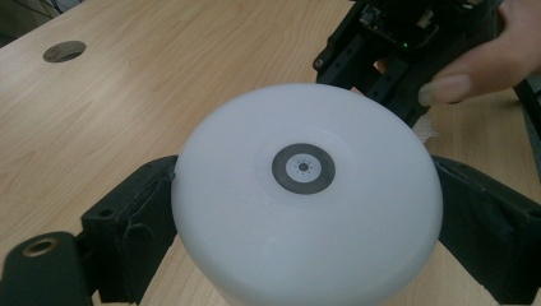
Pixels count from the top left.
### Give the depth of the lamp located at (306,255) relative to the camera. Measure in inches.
2.4

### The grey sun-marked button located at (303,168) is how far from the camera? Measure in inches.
2.9

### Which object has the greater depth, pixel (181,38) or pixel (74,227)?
pixel (181,38)

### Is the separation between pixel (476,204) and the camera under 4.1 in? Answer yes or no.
yes

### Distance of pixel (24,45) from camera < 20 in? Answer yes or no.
yes

